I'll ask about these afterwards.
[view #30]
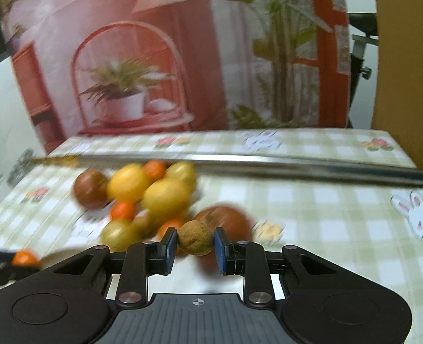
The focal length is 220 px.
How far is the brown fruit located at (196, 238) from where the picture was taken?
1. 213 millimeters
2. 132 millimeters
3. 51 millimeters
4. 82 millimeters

2.

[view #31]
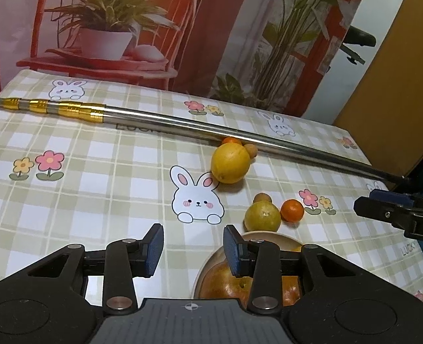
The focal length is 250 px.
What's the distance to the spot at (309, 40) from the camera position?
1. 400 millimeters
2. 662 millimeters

2.

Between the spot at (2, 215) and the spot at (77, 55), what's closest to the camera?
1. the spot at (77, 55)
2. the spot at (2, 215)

2.

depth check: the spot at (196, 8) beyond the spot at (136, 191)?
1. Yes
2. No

1.

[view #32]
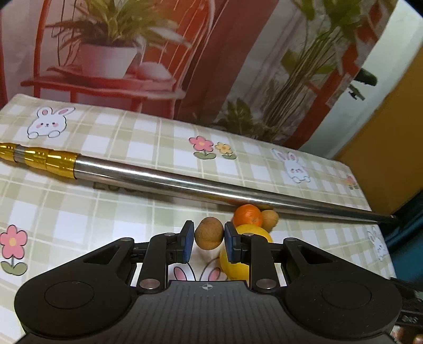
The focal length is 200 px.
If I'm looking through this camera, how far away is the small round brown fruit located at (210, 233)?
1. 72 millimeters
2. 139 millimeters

2.

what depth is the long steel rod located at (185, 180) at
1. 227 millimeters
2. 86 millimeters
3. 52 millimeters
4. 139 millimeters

1.

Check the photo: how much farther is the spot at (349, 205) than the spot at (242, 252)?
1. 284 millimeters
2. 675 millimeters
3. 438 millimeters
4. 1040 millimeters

1.

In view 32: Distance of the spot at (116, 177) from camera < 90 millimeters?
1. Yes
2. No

2.

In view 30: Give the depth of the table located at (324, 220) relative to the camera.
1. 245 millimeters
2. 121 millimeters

1.

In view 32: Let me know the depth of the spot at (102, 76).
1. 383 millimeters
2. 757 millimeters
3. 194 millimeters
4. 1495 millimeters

1.

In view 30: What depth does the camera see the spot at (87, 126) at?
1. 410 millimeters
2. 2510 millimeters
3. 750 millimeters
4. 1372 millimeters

3.

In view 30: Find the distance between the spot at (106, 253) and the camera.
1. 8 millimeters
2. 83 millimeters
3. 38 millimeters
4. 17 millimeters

2.

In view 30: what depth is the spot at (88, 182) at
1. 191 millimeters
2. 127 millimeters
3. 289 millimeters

3.

